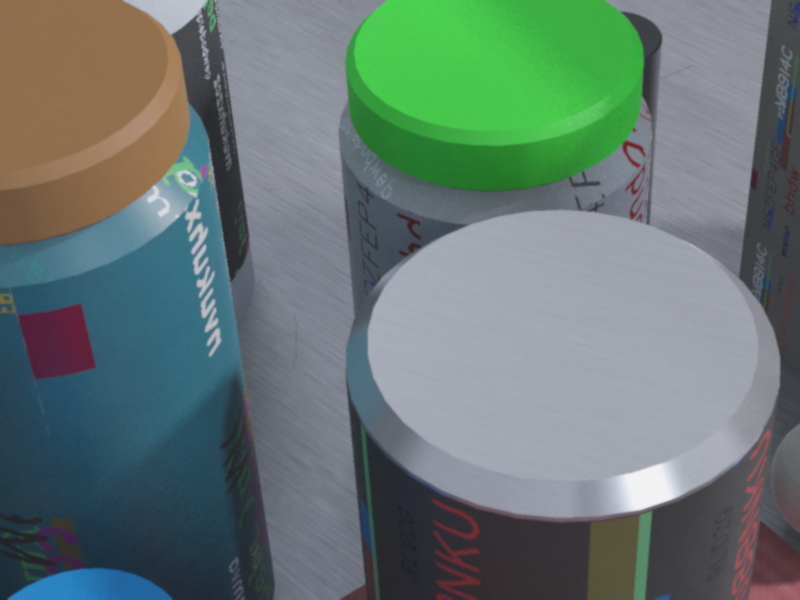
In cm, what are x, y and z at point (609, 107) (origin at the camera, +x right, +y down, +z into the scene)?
(4.1, -3.8, 33.8)

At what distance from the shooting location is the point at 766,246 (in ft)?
1.412

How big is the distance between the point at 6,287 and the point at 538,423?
0.089 meters

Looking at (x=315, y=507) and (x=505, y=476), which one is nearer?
(x=505, y=476)

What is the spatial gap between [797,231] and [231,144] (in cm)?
14.1

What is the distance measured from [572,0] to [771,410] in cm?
11.6

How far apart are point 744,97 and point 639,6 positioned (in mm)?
58

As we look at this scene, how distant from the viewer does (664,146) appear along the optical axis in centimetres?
50.9

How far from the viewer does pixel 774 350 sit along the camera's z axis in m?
0.293

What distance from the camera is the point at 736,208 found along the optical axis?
48.7 cm

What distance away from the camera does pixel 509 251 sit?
310mm

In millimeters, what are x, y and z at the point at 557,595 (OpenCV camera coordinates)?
(26, 48, 283)

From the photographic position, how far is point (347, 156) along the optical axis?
35.9 centimetres

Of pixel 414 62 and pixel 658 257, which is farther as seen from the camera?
pixel 414 62

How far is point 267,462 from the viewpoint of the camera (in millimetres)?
425

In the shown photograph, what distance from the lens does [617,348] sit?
29.1cm

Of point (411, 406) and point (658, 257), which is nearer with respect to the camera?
point (411, 406)

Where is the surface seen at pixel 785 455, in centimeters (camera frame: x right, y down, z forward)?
(8.6, 3.5, 38.7)

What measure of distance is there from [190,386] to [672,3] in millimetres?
301

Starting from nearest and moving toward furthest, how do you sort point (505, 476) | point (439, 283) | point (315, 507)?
point (505, 476) → point (439, 283) → point (315, 507)

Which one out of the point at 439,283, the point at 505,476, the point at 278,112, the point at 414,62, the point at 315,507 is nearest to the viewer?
the point at 505,476

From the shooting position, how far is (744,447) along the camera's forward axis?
278 mm

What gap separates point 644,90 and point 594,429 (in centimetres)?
16.3
